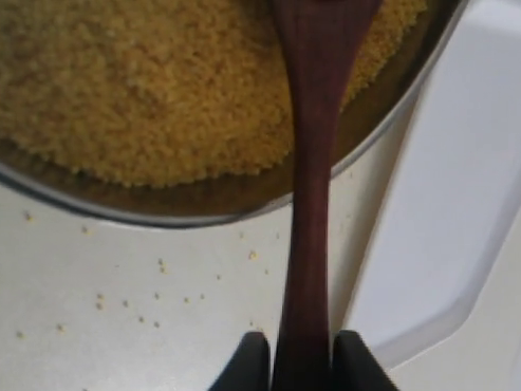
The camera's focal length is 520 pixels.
> What move in the plane at right angles to the fingers makes the tool tip face the wooden spoon at column 320, row 32 head-on? Answer in mm.
4 millimeters to the right, 73 millimeters up
> To aim at the metal bowl at column 224, row 200, where should the TCP go, across and up or down? Answer in mm.
17 millimeters to the left, 38 millimeters up
